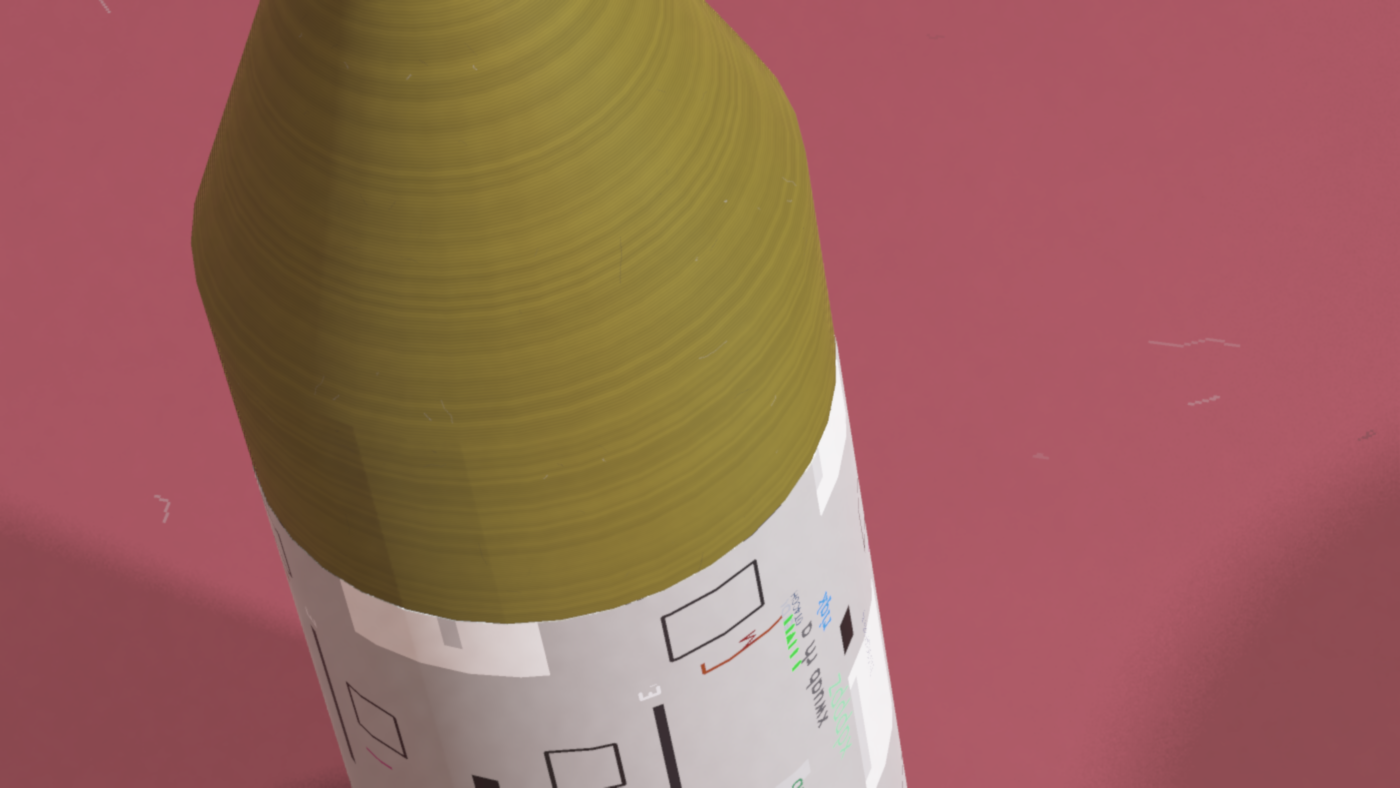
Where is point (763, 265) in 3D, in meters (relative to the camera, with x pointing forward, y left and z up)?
(0.581, -0.008, 0.015)

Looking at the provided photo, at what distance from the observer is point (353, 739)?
2.120 feet

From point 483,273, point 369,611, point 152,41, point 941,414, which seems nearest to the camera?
point 483,273

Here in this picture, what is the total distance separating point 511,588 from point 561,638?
12 mm

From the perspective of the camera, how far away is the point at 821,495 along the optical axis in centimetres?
61.8

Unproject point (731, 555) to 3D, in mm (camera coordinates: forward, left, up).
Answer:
(604, -4, -20)

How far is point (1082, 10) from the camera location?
862 mm

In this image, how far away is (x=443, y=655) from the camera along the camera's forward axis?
1.999ft

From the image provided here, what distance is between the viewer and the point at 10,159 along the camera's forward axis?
871 mm

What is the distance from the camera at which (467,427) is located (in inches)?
22.54

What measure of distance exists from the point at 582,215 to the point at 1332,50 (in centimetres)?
31.4

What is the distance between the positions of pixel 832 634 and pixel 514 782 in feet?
0.15

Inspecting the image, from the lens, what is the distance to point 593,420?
0.57 metres

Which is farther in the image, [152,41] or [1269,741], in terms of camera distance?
[152,41]

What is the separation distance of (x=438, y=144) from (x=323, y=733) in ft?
0.79

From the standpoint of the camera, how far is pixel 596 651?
606 mm

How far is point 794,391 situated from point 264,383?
0.07 metres

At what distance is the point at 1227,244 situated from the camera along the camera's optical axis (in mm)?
823

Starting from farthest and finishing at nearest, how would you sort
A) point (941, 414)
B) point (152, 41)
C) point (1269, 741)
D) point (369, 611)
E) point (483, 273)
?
1. point (152, 41)
2. point (941, 414)
3. point (1269, 741)
4. point (369, 611)
5. point (483, 273)

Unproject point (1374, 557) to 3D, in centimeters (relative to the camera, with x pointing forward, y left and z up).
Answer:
(77.8, -10.7, -2.6)

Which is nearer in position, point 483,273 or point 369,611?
point 483,273

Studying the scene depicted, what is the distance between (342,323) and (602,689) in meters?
0.07
